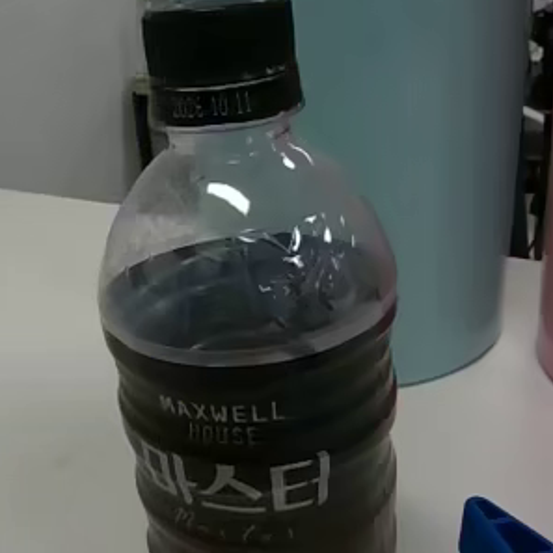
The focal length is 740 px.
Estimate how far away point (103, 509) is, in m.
0.29
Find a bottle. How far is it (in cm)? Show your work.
Pixel: (254, 434)
Opposite edges: (108, 350), (391, 350)
Size in the image = 391 - 108 = 283 px
Actual size: about 6.3 cm
Depth = focal length * actual size / size in the image = 740 * 6.3 / 283 = 16.5 cm
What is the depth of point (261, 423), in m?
0.15
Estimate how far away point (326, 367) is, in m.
0.15
